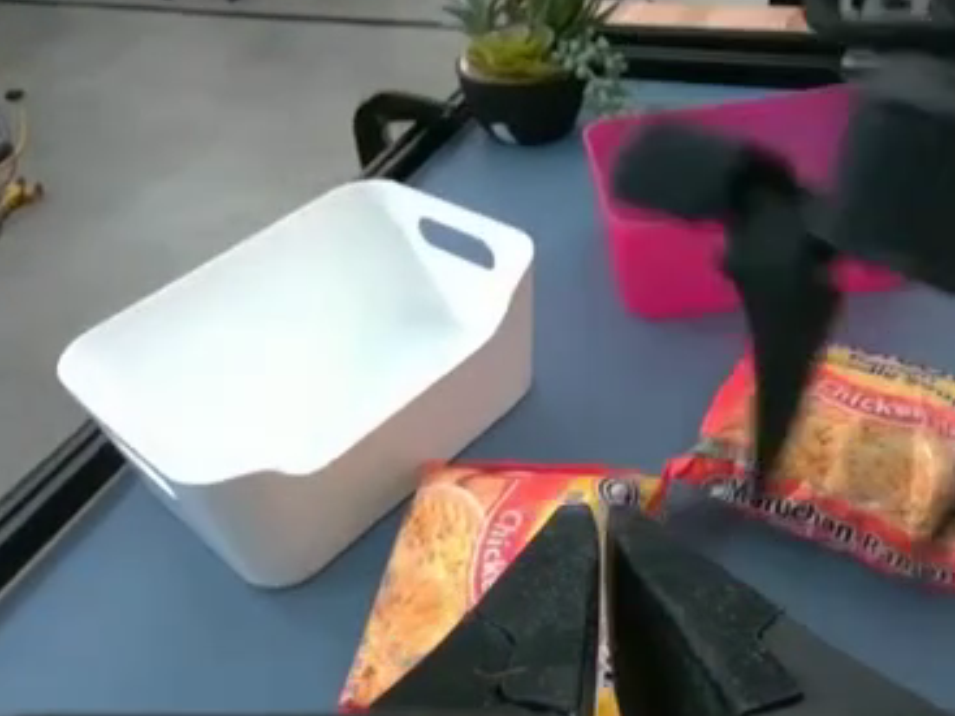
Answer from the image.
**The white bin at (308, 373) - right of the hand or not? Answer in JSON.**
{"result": false}

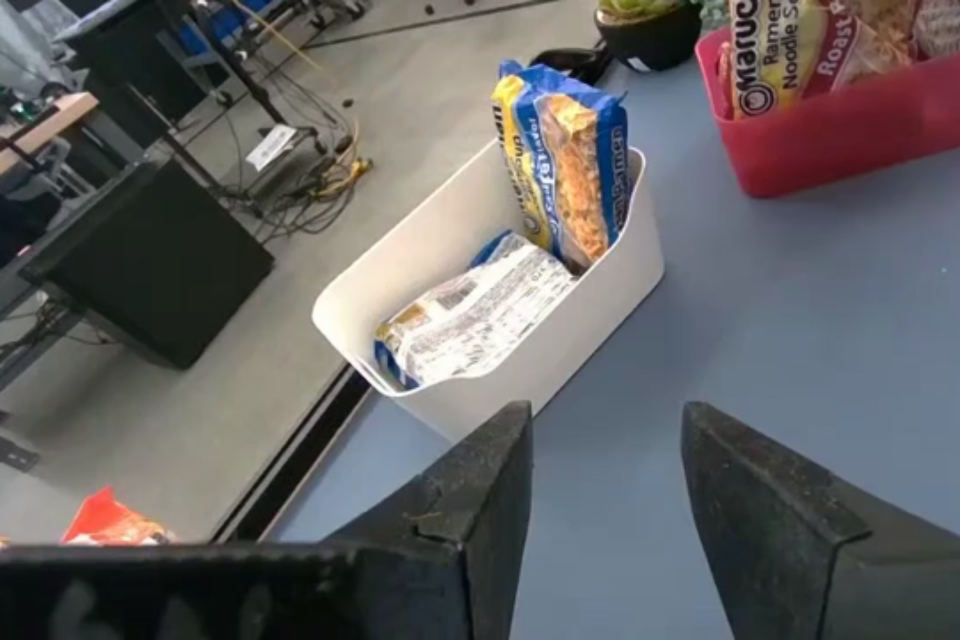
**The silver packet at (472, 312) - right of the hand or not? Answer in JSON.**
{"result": false}

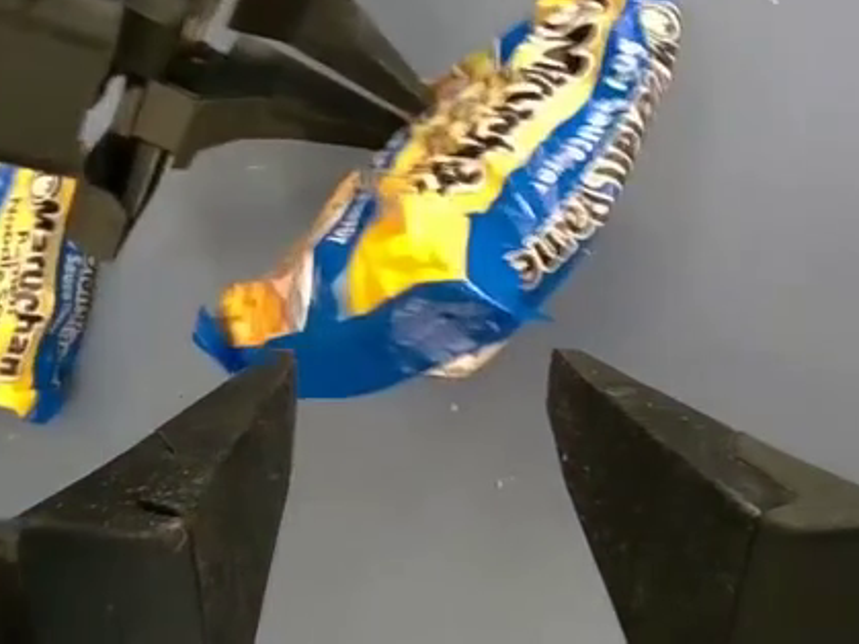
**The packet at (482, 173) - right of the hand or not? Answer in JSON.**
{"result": true}

